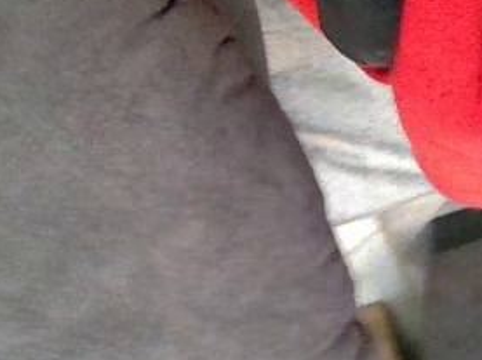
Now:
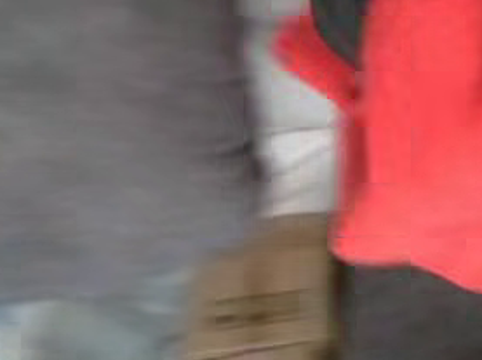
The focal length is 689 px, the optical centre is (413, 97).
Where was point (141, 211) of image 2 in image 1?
out of view
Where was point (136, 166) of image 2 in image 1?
out of view
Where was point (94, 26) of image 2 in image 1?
[167, 248]
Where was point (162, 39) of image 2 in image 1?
[245, 241]
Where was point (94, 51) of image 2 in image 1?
[171, 276]
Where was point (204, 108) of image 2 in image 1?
[303, 305]
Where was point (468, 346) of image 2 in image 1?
out of view
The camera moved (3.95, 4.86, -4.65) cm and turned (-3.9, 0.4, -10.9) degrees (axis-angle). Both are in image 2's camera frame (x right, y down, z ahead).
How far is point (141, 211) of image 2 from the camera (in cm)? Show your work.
Match in image 1: out of view, so can't triangulate
Depth by eye ≈ 33.0 cm
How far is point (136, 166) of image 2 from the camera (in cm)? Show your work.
Match in image 1: out of view, so can't triangulate
Depth by eye ≈ 31.4 cm
